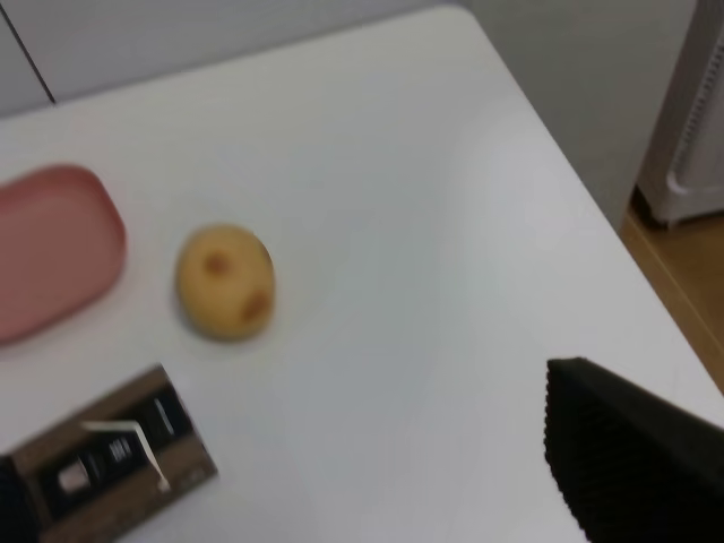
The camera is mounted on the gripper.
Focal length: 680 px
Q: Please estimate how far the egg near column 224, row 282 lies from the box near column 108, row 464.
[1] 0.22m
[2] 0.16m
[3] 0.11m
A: 3
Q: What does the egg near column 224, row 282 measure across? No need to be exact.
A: 0.06m.
